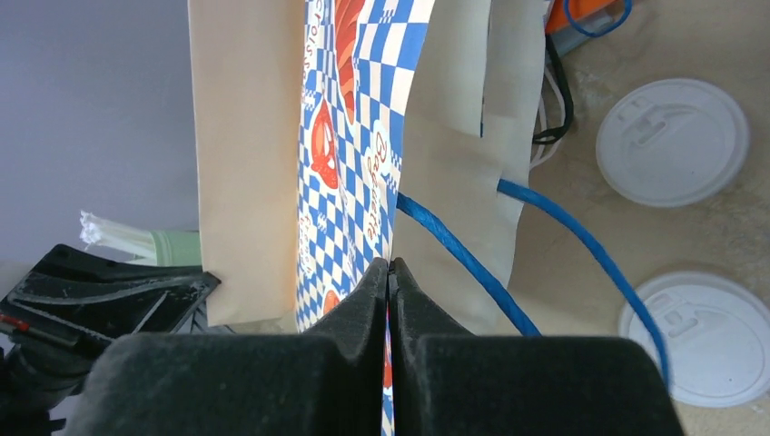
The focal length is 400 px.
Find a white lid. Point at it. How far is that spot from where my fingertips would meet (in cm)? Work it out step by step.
Where the fingertips would meet: at (388, 264), depth ~ 15.0 cm
White lid: at (672, 141), depth ~ 26.9 cm
Forward = object depth - fingertip depth = 26.9 - 15.0 = 11.9 cm
Right of the fingertips ~ 19.5 cm
Down from the fingertips ~ -7.3 cm
Distance = sqrt(forward**2 + right**2 + down**2) = sqrt(11.9**2 + 19.5**2 + (-7.3)**2) = 24.0 cm
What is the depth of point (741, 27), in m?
0.269
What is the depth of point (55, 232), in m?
0.609
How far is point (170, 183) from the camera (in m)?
0.710
